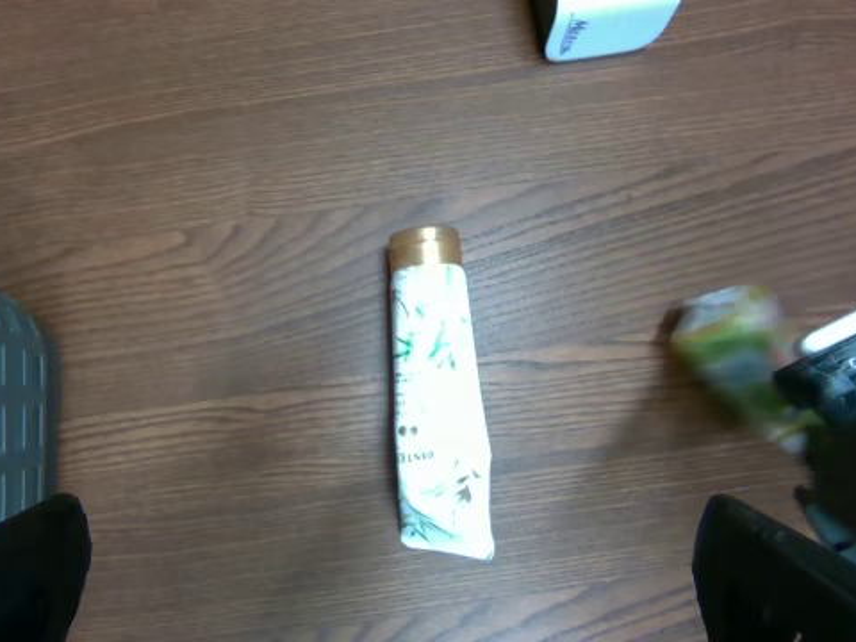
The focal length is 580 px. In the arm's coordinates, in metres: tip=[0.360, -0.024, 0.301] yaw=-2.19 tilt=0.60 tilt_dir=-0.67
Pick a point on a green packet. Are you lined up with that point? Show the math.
Green packet: pixel (732, 337)
Where the gripper would land if lowered straight down: (364, 436)
Gap right in the picture ≈ 0.224 m
Gap up in the picture ≈ 0.064 m
Picture right, in the arm's axes = (cos(yaw), sin(yaw)) = (cos(-2.19), sin(-2.19)) = (-0.580, -0.814)
Picture up, in the arm's axes = (-sin(yaw), cos(yaw)) = (0.814, -0.580)
Move = gap right × picture right + gap up × picture up = 0.224 × (-0.580, -0.814) + 0.064 × (0.814, -0.580) = (-0.078, -0.219) m
Goal = tip + move = (0.360, -0.024) + (-0.078, -0.219) = (0.282, -0.243) m
Length of the move = √((-0.078)² + (-0.219)²) = 0.232 m
Lined up (within 0.02 m)? 0.232 ≥ 0.02, so no
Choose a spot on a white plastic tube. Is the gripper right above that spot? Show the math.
White plastic tube: pixel (439, 412)
Where the gripper would land if lowered straight down: (364, 436)
Gap right in the picture ≈ 0.046 m
Gap up in the picture ≈ 0.017 m
Picture right, in the arm's axes = (cos(yaw), sin(yaw)) = (cos(-2.19), sin(-2.19)) = (-0.580, -0.814)
Picture up, in the arm's axes = (-sin(yaw), cos(yaw)) = (0.814, -0.580)
Move = gap right × picture right + gap up × picture up = 0.046 × (-0.580, -0.814) + 0.017 × (0.814, -0.580) = (-0.013, -0.047) m
Goal = tip + move = (0.360, -0.024) + (-0.013, -0.047) = (0.347, -0.071) m
Length of the move = √((-0.013)² + (-0.047)²) = 0.049 m
Lined up (within 0.02 m)? 0.049 ≥ 0.02, so no
